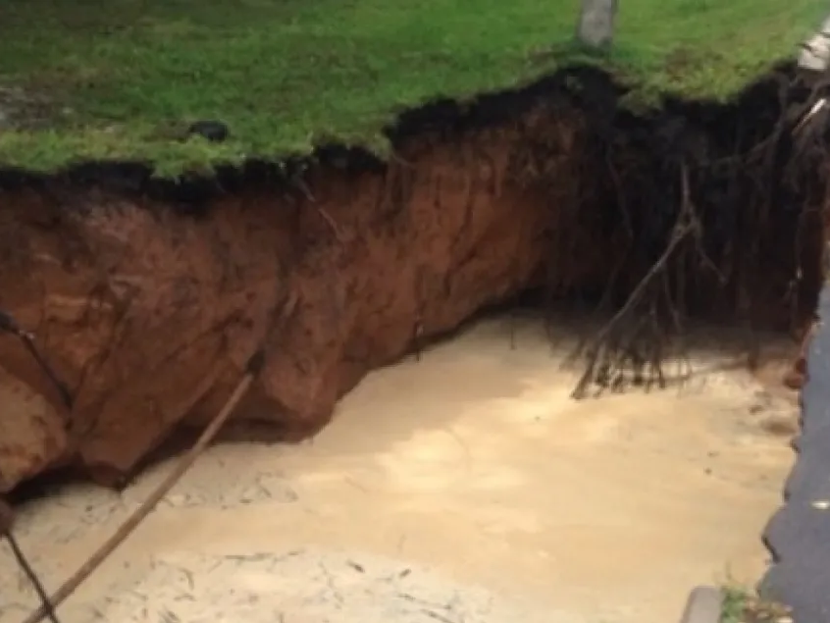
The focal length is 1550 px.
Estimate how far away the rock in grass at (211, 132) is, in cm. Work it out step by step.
Endpoints: (188, 127), (229, 133)
Real size ≈ 19.7 cm
Size in pixels = √((229 − 188)² + (133 − 127)²) = 41 px
Depth = focal length × real size / size in pixels = 1550 × 19.7 / 41 = 744.8 cm
